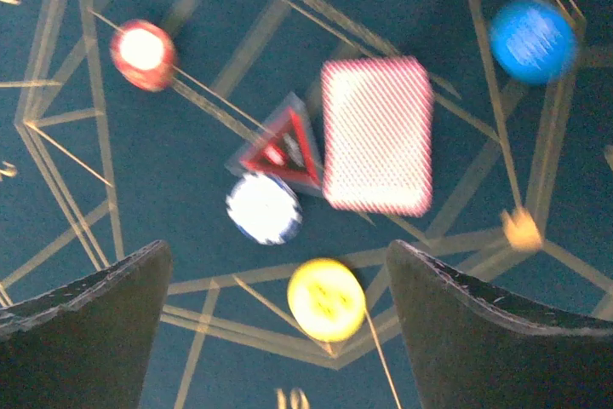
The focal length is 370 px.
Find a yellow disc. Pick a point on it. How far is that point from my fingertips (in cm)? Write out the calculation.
Where the fingertips would meet: at (276, 249), depth ~ 14.9 cm
Yellow disc: at (326, 296), depth ~ 25.3 cm
Ahead = object depth - fingertip depth = 25.3 - 14.9 = 10.4 cm
Right of the fingertips ~ 3.4 cm
Down from the fingertips ~ 4.5 cm
Total distance = sqrt(ahead**2 + right**2 + down**2) = sqrt(10.4**2 + 3.4**2 + 4.5**2) = 11.8 cm
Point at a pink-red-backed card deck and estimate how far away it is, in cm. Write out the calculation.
Position in the image: (376, 89)
Edges: (377, 59), (377, 212)
Span in the image = 212 - 59 = 153 px
Physical span ~ 10.4 cm
Depth = focal length * physical span / span in the image = 370 * 10.4 / 153 = 25.2 cm
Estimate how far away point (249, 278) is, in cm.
26.5
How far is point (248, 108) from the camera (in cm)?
27.1
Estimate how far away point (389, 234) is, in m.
0.257
